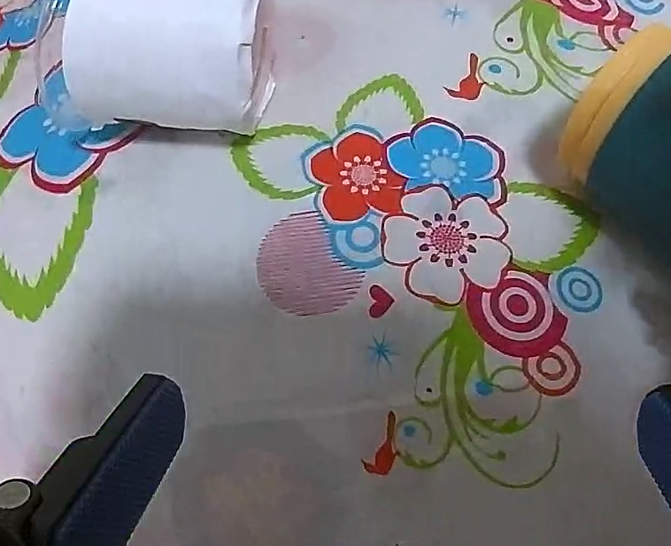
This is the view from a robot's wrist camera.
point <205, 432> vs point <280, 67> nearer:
point <205, 432>
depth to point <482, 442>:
139 millimetres
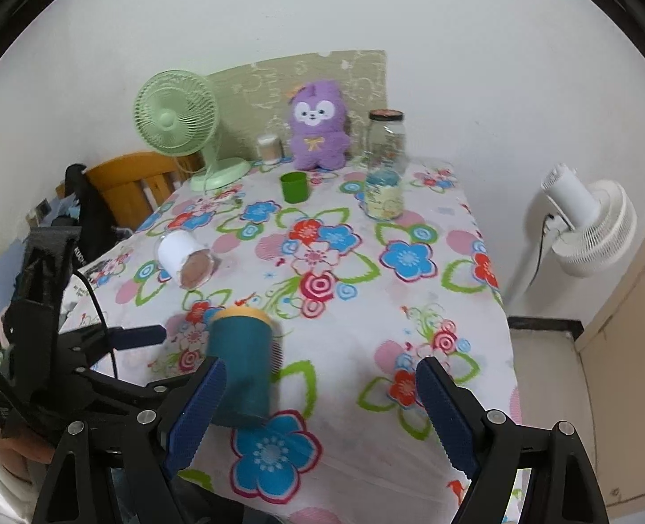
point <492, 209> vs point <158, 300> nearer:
point <158, 300>
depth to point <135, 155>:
738 millimetres
